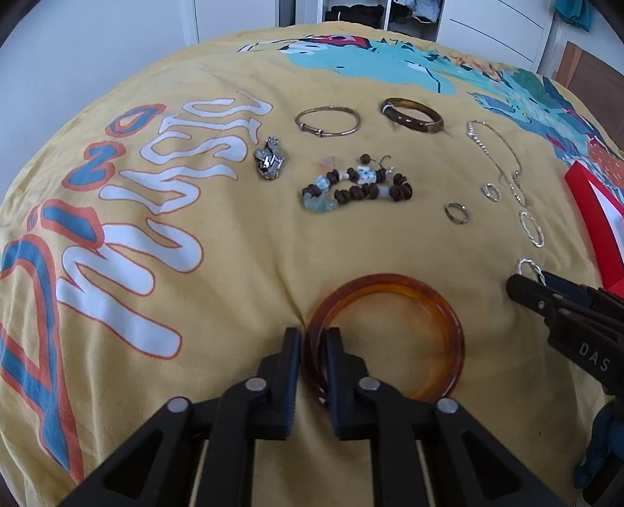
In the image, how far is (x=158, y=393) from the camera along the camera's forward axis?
8.6 centimetres

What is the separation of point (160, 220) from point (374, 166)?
15.8cm

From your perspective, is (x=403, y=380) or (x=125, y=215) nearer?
(x=403, y=380)

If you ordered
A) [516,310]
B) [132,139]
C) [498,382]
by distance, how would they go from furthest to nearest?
[132,139]
[516,310]
[498,382]

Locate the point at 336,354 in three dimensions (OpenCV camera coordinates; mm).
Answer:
(10, 39, 93)

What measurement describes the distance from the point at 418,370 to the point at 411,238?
0.078 m

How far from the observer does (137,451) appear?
0.135 feet

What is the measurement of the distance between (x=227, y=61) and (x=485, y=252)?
0.501 meters

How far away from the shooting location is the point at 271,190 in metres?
0.162

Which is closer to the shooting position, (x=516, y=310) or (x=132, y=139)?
(x=516, y=310)

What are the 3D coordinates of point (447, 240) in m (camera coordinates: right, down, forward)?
(0.087, -0.009, 0.149)

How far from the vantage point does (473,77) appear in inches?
18.38

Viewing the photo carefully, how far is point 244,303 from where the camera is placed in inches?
4.50

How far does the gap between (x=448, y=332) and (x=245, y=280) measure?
104mm

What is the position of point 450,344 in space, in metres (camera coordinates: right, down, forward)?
(0.068, 0.044, 0.107)

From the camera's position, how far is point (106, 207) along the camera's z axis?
143mm

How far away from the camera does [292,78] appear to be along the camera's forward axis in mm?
295

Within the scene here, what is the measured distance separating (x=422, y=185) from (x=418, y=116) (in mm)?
134

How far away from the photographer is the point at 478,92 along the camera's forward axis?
0.371m

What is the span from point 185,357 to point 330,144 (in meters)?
0.188

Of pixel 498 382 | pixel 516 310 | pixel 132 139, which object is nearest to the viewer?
pixel 498 382

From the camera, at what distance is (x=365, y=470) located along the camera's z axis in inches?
2.90

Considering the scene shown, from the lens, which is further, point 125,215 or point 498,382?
point 125,215
